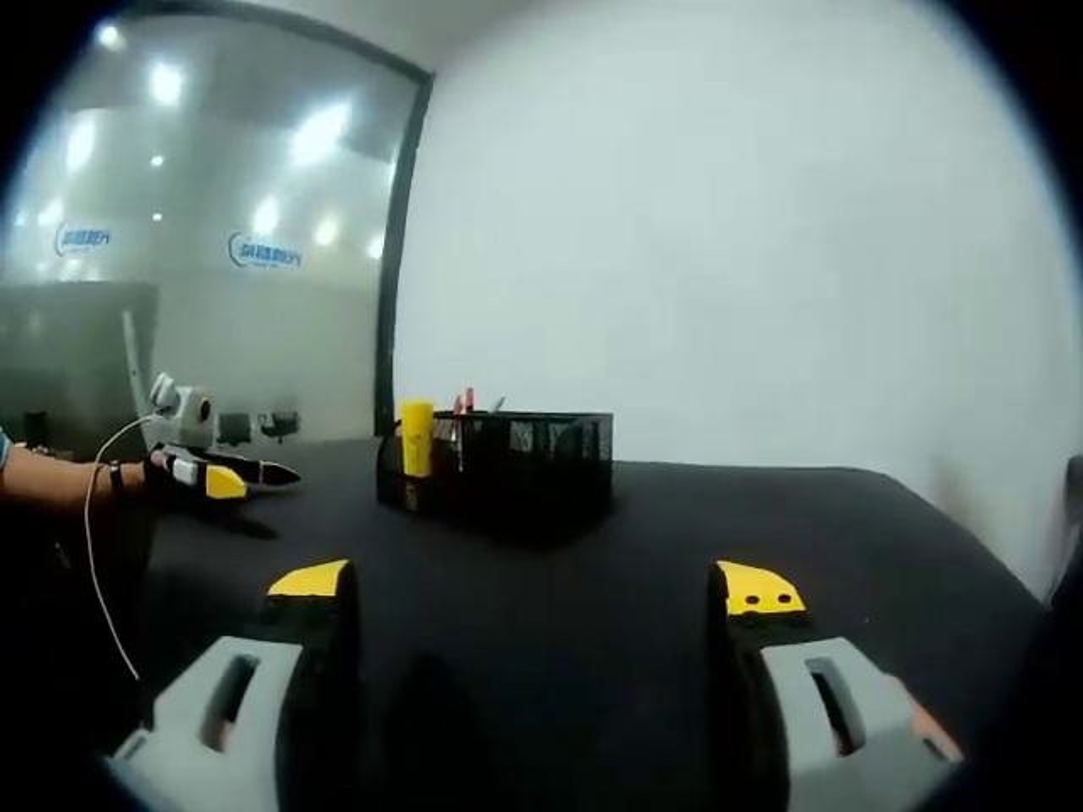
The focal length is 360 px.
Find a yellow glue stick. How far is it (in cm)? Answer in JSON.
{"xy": [415, 410], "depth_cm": 34.7}
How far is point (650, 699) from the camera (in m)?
0.096
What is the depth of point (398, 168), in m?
1.041
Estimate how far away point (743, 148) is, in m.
0.467
